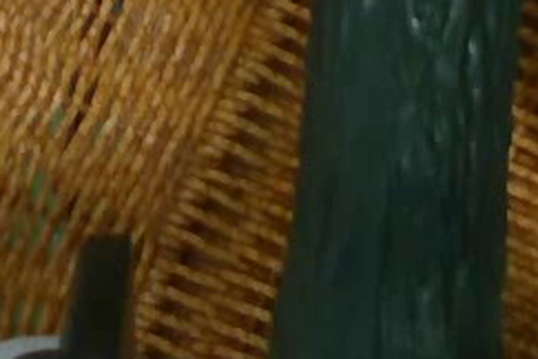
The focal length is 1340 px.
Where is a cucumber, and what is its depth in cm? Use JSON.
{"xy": [415, 72], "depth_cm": 21.0}
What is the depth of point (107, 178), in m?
0.295
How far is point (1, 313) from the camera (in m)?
0.287
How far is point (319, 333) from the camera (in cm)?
20.7
